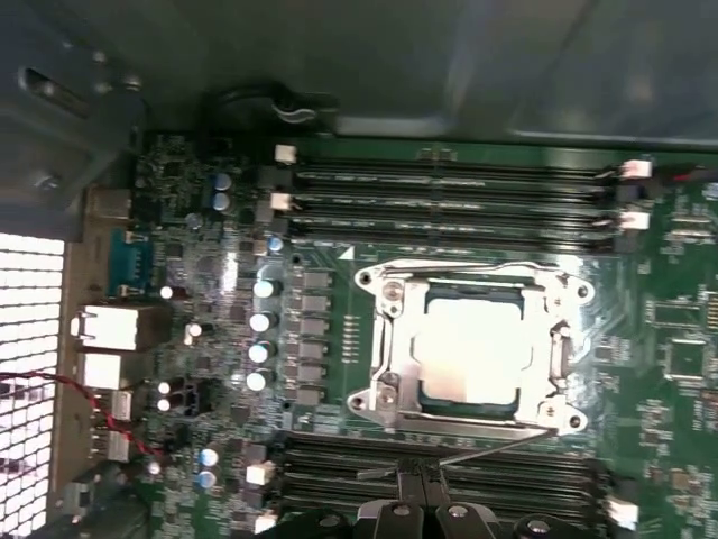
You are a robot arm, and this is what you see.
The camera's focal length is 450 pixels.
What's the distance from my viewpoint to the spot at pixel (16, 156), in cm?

12.8 centimetres

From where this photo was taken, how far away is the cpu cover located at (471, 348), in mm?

187 millimetres

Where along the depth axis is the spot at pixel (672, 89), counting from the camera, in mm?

140 millimetres

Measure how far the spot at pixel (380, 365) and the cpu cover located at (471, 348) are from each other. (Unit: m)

0.039 metres

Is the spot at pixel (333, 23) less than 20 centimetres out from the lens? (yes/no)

yes

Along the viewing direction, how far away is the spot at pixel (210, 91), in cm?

16.8 centimetres

